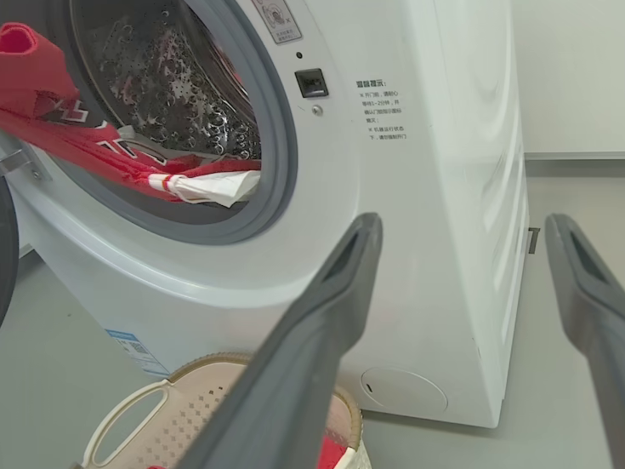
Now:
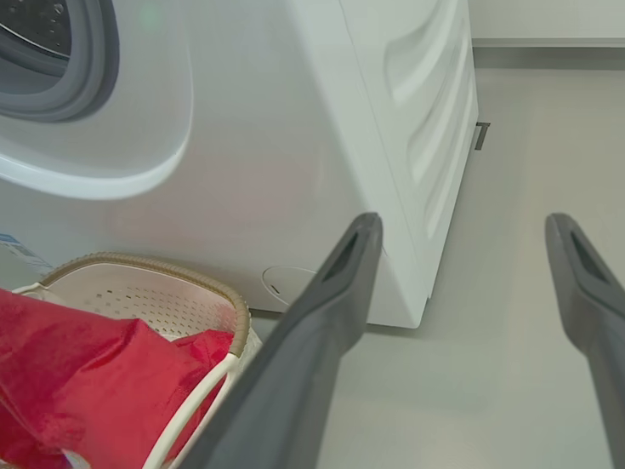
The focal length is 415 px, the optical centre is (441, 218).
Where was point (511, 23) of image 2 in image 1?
[554, 142]
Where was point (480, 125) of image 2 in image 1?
[531, 230]
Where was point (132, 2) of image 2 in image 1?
[313, 170]
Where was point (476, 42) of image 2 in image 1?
[527, 156]
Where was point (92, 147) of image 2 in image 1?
[240, 265]
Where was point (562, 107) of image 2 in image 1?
[605, 213]
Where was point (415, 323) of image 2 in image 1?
[494, 422]
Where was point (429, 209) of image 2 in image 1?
[503, 313]
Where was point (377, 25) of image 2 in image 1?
[479, 175]
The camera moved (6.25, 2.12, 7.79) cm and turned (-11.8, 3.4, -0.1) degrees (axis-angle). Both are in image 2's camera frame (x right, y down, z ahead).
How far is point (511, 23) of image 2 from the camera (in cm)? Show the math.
Match in image 1: (554, 142)
Lens distortion: small
Without the rotation = (554, 142) rotated by (11.8, -3.4, 0.1) degrees = (534, 51)
Disparity in y = 51 - 23 = 28 px
Pixels from centre = 51 - 218 = -167 px
Depth = (focal length * move down - pixels from centre * move ahead) / disparity = (415 * 2.12 - (-167) * 7.79) / 28 = (879.8 - (-1300.93)) / 28 = 2180.73 / 28 = 77.9 cm
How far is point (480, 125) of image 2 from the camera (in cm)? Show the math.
Match in image 1: (531, 230)
Lens distortion: small
Without the rotation = (531, 230) rotated by (11.8, -3.4, 0.1) degrees = (507, 144)
Disparity in x = 507 - 480 = 27 px
Pixels from centre = 507 - 441 = 66 px
Depth = (focal length * move right - pixels from centre * move ahead) / disparity = (415 * 6.25 - 66 * 7.79) / 27 = (2593.75 - 514.14) / 27 = 2079.61 / 27 = 77.0 cm
